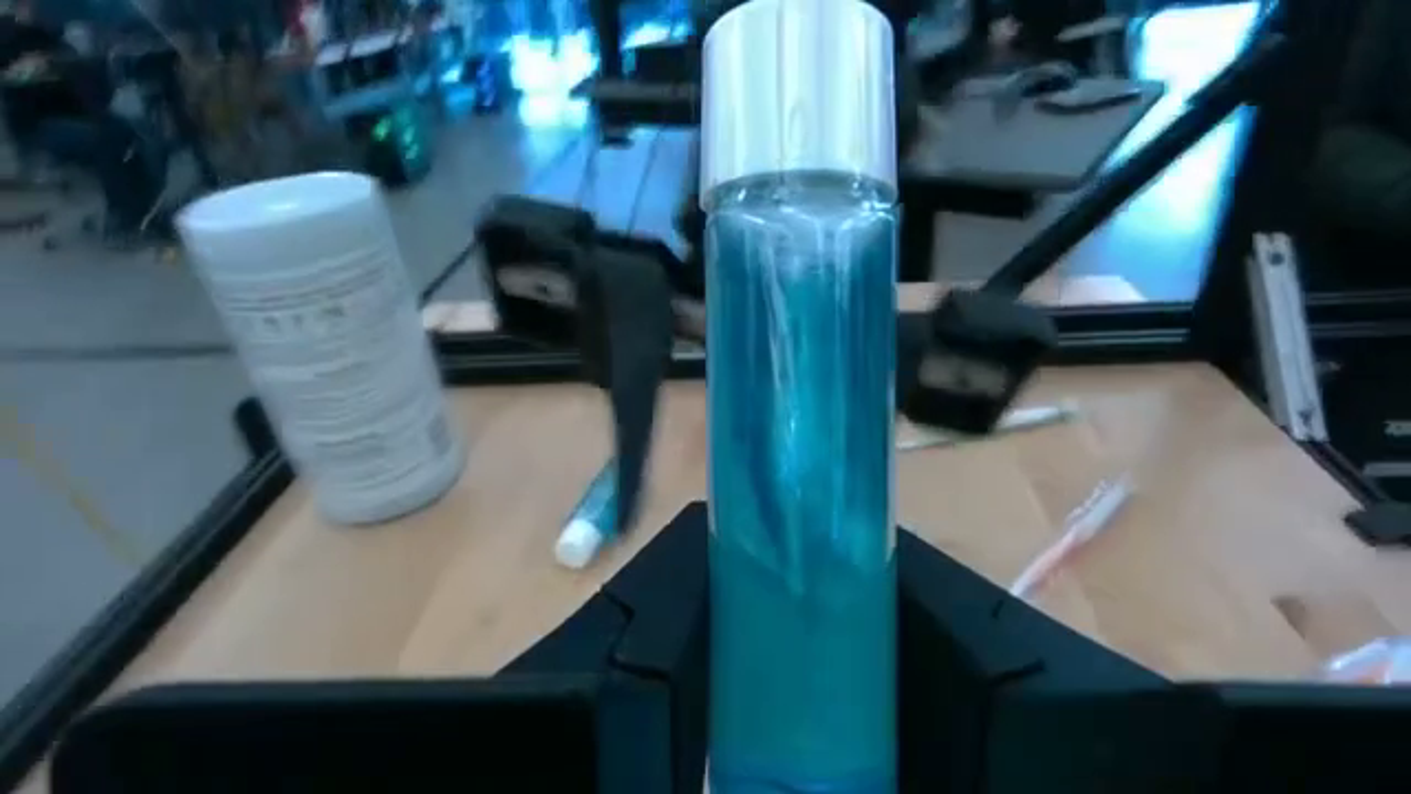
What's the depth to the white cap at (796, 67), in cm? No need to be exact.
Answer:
8
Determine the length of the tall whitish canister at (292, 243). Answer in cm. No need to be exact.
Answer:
22
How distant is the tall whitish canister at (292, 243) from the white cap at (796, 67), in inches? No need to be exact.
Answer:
15
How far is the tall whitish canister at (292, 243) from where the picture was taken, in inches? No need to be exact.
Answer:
15
